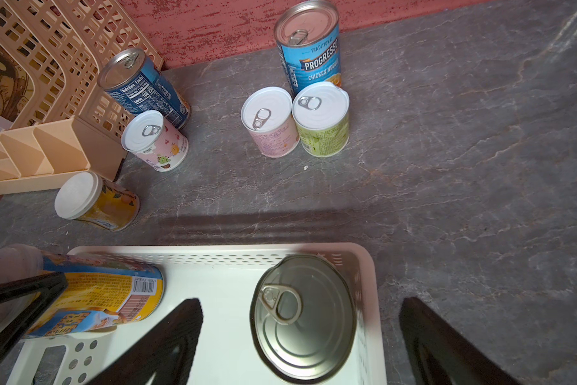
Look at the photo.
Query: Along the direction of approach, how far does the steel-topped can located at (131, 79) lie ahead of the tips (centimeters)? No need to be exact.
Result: Approx. 29 cm
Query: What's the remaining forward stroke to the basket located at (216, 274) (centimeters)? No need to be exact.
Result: Approx. 14 cm
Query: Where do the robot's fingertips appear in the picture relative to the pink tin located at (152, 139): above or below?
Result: Below
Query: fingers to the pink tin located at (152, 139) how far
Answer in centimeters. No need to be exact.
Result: Approx. 35 cm
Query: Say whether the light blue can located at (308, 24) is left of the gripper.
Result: No
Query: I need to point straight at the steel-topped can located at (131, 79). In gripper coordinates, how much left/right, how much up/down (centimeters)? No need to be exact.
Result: Left: 25 cm, up: 8 cm
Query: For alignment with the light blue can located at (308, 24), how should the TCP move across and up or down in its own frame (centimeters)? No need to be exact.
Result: Right: 1 cm, up: 14 cm
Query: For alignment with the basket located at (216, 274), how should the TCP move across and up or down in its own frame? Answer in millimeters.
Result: Left: 107 mm, down: 132 mm
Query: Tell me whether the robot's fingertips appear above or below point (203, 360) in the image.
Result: Above
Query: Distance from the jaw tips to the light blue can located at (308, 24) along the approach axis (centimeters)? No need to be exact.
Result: Approx. 28 cm
